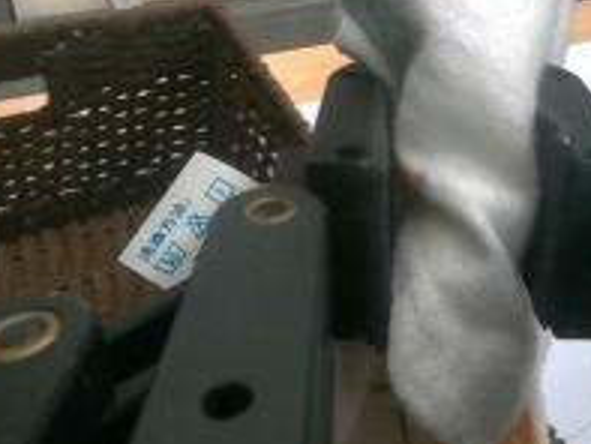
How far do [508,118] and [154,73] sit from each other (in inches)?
12.30

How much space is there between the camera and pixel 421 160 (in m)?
0.09

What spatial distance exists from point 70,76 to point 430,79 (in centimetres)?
30.1

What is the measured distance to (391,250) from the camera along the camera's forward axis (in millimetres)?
90

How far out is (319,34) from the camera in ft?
6.33

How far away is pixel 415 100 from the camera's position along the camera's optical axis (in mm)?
89

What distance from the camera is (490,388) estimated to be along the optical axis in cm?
8.9

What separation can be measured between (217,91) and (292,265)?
32.4cm

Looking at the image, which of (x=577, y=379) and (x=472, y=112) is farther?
(x=577, y=379)

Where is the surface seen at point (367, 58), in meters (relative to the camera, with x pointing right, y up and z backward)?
(0.012, 0.026, -0.102)

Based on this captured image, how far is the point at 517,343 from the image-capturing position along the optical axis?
0.09 meters

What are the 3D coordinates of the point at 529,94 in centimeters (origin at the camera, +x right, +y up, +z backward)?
(3.3, 1.8, -8.7)

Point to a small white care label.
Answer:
[187, 238]

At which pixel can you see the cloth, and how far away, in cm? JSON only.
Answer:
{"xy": [457, 118], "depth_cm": 8.6}

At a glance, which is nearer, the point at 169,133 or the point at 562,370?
the point at 562,370

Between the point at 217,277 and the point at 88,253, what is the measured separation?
32.7cm

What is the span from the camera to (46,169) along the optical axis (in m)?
0.39

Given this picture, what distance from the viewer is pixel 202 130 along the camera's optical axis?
41.5 cm

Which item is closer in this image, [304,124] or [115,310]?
[304,124]
